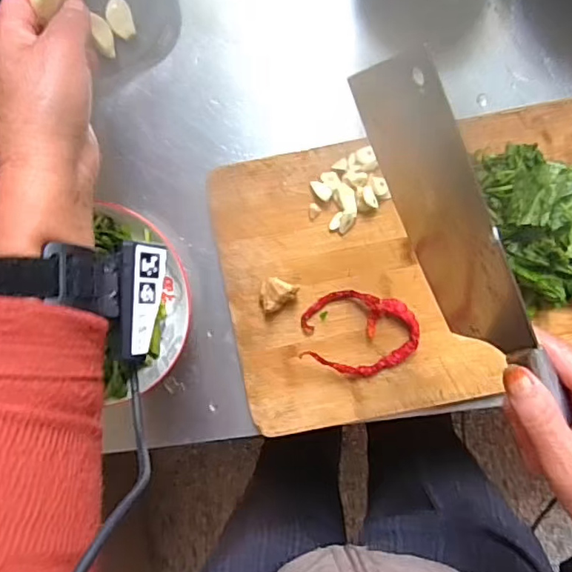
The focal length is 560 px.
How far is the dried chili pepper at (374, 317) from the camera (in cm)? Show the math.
Endpoints: (302, 333), (420, 333)
Physical span ~ 9.1 cm
Span in the image = 420 - 302 = 118 px
Distance = focal length * physical span / span in the image = 560 * 9.1 / 118 = 43.2 cm
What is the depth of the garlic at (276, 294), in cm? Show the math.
Endpoints: (259, 295), (297, 295)
Physical span ~ 2.9 cm
Span in the image = 297 - 259 = 38 px
Distance = focal length * physical span / span in the image = 560 * 2.9 / 38 = 42.7 cm
